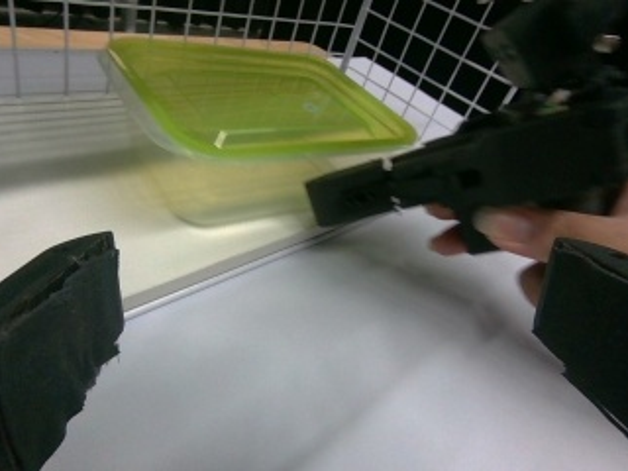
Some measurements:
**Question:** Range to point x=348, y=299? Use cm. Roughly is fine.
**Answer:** 22 centimeters

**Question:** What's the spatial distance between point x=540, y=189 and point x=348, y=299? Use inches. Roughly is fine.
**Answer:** 4 inches

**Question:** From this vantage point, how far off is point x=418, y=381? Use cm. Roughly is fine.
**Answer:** 20 centimeters

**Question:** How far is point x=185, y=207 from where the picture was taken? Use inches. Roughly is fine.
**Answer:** 8 inches

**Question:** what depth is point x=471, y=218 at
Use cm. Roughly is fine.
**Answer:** 18 centimeters

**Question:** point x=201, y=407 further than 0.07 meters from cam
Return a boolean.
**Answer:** true

